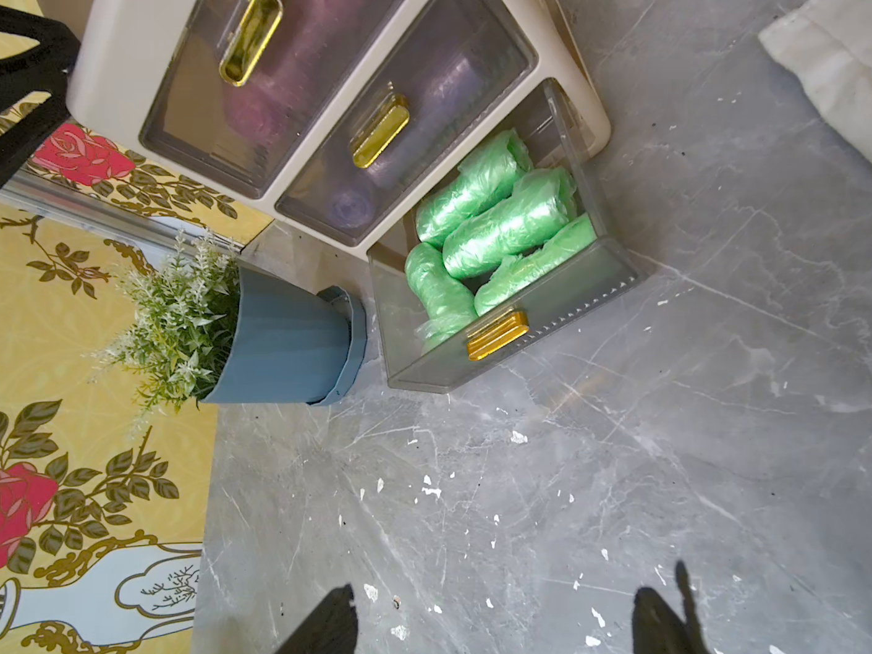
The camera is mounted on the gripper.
1. How far above or below the gripper's pointing line is the drawer at pixel [464, 55] in the wrist camera image?
up: 13.1 centimeters
2. how far is the green roll at pixel [497, 163] off the gripper line vertically in the hand cam
up: 7.9 centimeters
3. How far do I shift left or right to line up with the green roll at pixel [497, 163]?
right: 0.7 centimeters
4. hand lined up w/ the gold handle at pixel [509, 328] to within 4 centimeters?
yes
5. The drawer at pixel [464, 55]: left or right of the hand?
left
6. How far does the TCP still need to travel forward to reach the level of the drawer at pixel [464, 55]?
21.4 centimeters
7. Along the tool's pointing axis, how far past the tip is the green roll at pixel [497, 163]?
27.0 centimeters
8. Tell me whether the jaws would still fall short of the gold handle at pixel [509, 328] once pushed 7.9 centimeters along their axis.
yes
